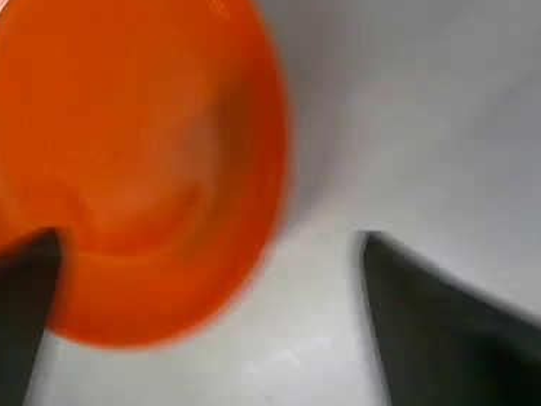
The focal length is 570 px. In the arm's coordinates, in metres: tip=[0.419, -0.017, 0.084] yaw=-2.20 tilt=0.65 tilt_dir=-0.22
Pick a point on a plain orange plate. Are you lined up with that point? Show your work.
Plain orange plate: at (96, 93)
Going straight down, the gripper lands at: (260, 193)
Offset right in the image ≈ -0.065 m
Offset up in the image ≈ 0.032 m
Image right, in the arm's axes = (cos(yaw), sin(yaw)) = (cos(-2.20), sin(-2.20)) = (-0.589, -0.808)
Image up, in the arm's axes = (-sin(yaw), cos(yaw)) = (0.808, -0.589)
Move = offset right * image right + offset up * image up = -0.065 * (-0.589, -0.808) + 0.032 * (0.808, -0.589) = (0.064, 0.034) m
Goal = tip + move = (0.419, -0.017) + (0.064, 0.034) = (0.483, 0.017) m
Distance to move = sqrt(0.064^2 + 0.034^2) = 0.072 m
Lined up (within 0.02 m)? 0.072 >= 0.02, so no
